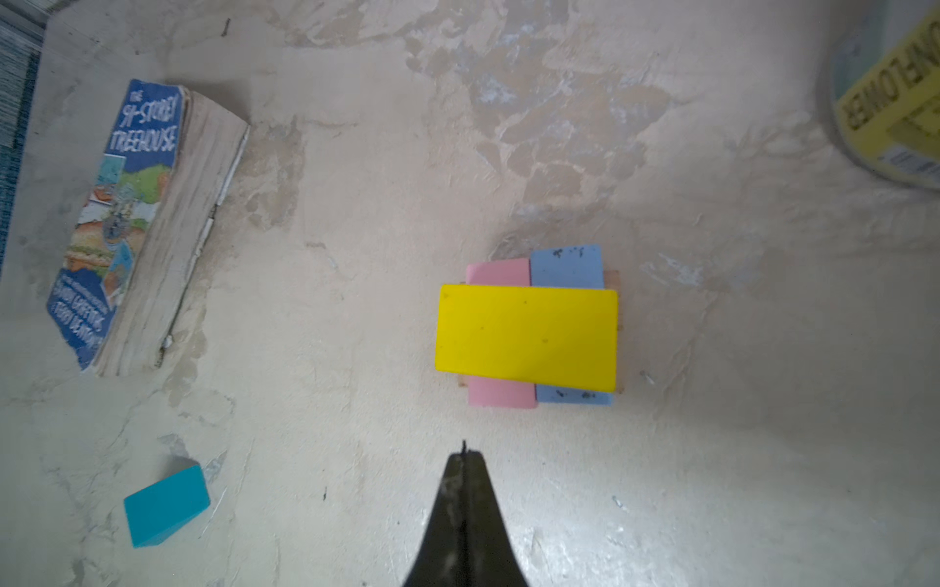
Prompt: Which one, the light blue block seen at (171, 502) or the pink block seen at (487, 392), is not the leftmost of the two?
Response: the pink block

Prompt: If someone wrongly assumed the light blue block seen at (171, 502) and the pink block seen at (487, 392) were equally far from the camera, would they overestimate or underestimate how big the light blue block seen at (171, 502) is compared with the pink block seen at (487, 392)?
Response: underestimate

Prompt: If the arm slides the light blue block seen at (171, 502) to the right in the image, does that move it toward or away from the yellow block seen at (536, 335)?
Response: toward

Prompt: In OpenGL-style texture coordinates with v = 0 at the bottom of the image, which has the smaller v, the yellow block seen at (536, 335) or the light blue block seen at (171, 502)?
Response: the light blue block

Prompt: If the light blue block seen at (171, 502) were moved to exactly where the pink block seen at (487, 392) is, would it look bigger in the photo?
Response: yes

